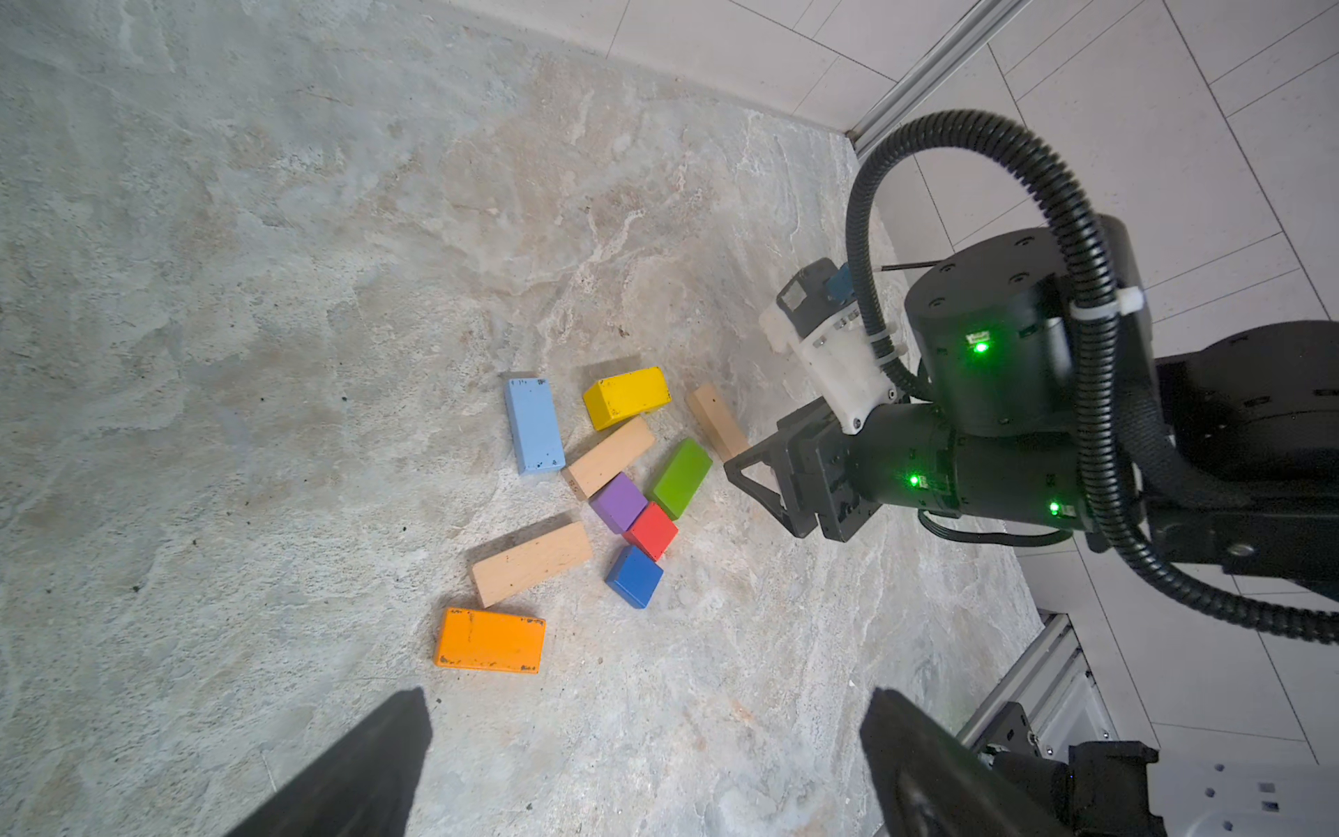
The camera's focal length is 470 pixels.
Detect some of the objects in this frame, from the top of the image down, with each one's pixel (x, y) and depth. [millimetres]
1. yellow block: [611, 401], 336 mm
2. light blue block: [537, 439], 315 mm
3. green block: [690, 463], 375 mm
4. wooden block: [595, 469], 332 mm
5. purple cube: [620, 503], 333 mm
6. red cube: [652, 531], 341 mm
7. wooden block: [516, 570], 286 mm
8. blue cube: [634, 575], 324 mm
9. yellow block: [470, 639], 263 mm

